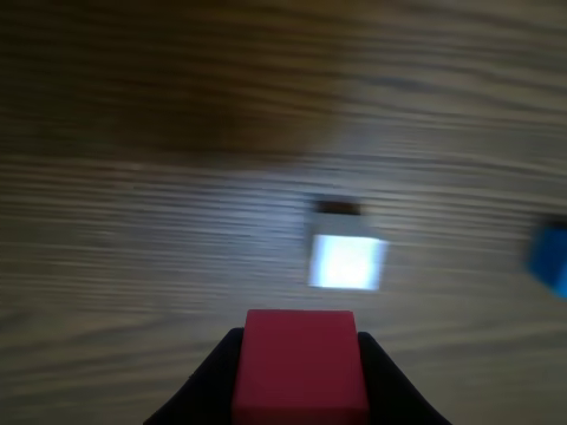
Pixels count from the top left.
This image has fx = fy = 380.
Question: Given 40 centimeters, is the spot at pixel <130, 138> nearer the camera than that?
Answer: Yes

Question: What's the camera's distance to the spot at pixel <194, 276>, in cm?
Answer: About 19.6 centimeters

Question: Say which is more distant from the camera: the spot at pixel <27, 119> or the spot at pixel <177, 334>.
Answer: The spot at pixel <177, 334>

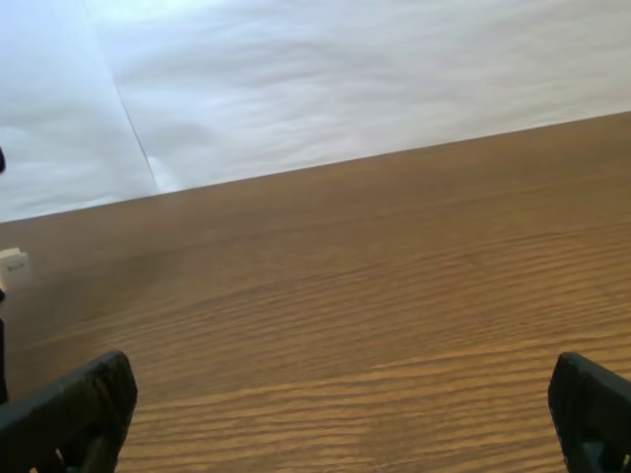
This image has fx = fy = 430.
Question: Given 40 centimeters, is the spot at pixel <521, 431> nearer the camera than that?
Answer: Yes

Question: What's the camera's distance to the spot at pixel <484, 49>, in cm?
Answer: About 55.7 centimeters

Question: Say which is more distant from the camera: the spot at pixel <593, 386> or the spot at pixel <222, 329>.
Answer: The spot at pixel <222, 329>

